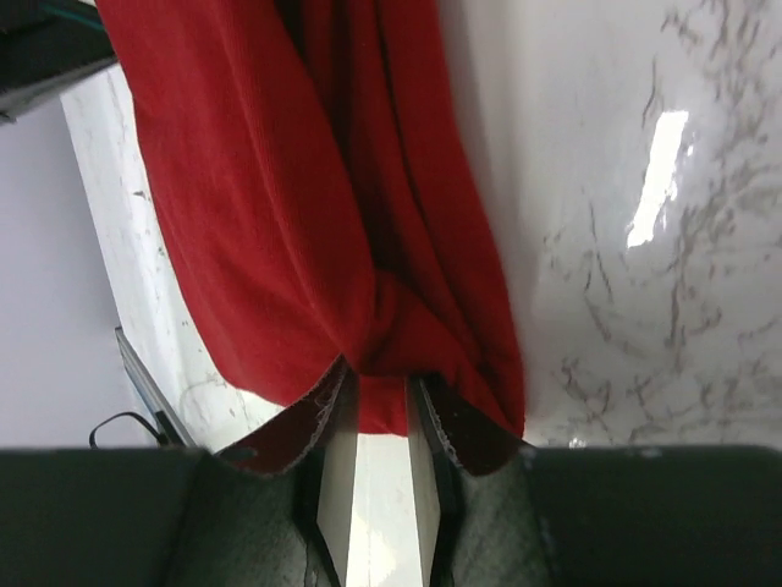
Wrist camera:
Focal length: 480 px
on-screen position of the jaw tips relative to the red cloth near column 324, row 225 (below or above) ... below
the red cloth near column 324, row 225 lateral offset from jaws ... 0.015 metres left
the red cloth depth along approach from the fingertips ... 0.014 metres
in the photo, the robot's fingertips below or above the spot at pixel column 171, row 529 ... above
